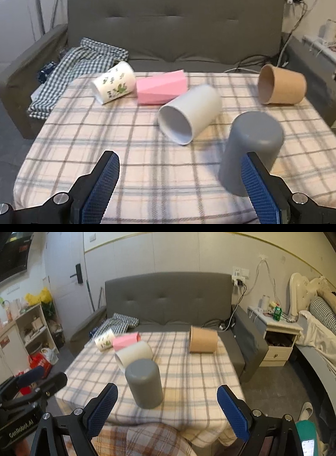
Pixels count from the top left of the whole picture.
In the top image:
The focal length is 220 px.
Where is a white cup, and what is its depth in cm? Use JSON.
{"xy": [189, 116], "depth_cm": 31.9}
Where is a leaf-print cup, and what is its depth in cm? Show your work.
Location: (114, 88)
Edges: (109, 70), (120, 97)
Apparent size = sqrt((120 - 109)^2 + (97 - 70)^2) = 29 px
True size: about 6.0 cm
Distance from the camera = focal length * true size / apparent size = 220 * 6.0 / 29 = 45.5 cm
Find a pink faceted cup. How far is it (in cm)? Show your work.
Location: (160, 86)
Edges: (136, 92), (187, 84)
Apparent size = sqrt((187 - 136)^2 + (92 - 84)^2) = 52 px
True size: about 9.8 cm
Distance from the camera = focal length * true size / apparent size = 220 * 9.8 / 52 = 41.5 cm
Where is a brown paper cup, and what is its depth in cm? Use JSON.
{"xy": [282, 85], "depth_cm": 41.3}
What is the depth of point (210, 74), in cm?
56.7
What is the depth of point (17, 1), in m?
1.058
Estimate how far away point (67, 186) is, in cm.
26.5
